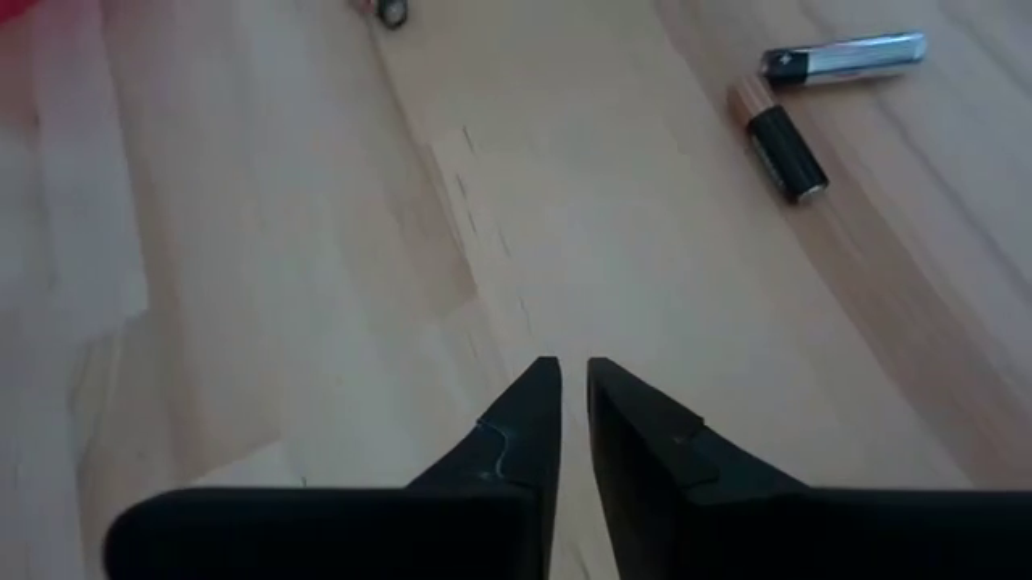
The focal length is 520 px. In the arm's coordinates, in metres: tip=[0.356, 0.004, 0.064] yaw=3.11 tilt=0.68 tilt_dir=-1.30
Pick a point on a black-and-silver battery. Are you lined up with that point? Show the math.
Black-and-silver battery: pixel (844, 62)
Where the gripper would land if lowered straight down: (601, 405)
Offset right in the picture ≈ 0.088 m
Offset up in the picture ≈ 0.115 m
Picture right, in the arm's axes = (cos(yaw), sin(yaw)) = (cos(3.11), sin(3.11)) = (-1.000, 0.032)
Picture up, in the arm's axes = (-sin(yaw), cos(yaw)) = (-0.032, -1.000)
Move = offset right · picture right + offset up · picture up = 0.088 · (-1.000, 0.032) + 0.115 · (-0.032, -1.000) = (-0.092, -0.112) m
Goal = tip + move = (0.356, 0.004) + (-0.092, -0.112) = (0.264, -0.108) m
Distance to move = √((-0.092)² + (-0.112)²) = 0.145 m
Lined up (within 0.02 m)? 0.145 ≥ 0.02, so no
